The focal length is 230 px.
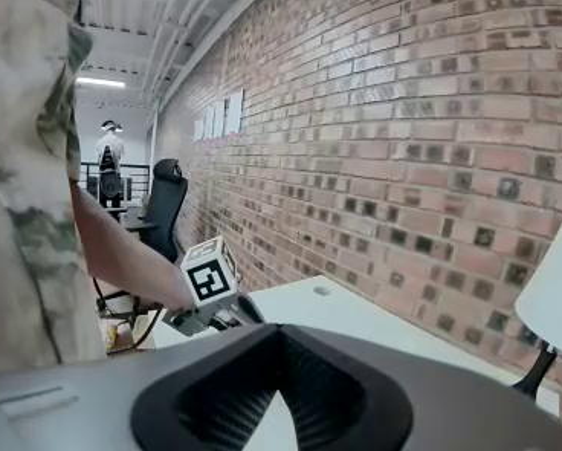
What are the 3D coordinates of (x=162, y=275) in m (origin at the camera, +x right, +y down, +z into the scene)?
(-0.173, 0.075, 0.314)

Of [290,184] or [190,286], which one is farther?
[290,184]

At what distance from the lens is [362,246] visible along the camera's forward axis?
2.308 feet

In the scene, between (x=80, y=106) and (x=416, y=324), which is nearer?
(x=416, y=324)

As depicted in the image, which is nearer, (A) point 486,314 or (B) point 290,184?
(A) point 486,314

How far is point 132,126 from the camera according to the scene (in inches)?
152.34

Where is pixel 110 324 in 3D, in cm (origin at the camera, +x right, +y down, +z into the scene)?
(-110.7, 66.3, 125.4)

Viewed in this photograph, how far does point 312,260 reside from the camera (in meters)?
0.891

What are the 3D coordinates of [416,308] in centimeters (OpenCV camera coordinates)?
(36.7, 22.8, 56.4)

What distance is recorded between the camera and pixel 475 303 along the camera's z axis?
1.436 feet

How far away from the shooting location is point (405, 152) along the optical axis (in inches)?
22.42

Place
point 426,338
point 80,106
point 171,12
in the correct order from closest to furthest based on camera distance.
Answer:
point 426,338, point 171,12, point 80,106

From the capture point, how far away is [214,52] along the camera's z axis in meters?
1.812

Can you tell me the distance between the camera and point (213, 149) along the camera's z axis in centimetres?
175.8

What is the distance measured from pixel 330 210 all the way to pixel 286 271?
376 mm

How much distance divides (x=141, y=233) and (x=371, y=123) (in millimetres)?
1624

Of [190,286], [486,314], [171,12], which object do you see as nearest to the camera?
[190,286]

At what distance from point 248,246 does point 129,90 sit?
4306 millimetres

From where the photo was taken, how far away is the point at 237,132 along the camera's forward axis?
4.575 feet

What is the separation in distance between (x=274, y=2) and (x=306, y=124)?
36.72 inches

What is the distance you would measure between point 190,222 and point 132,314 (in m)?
1.187

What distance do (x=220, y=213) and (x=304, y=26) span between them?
1.268m

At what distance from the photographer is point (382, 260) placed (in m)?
0.647
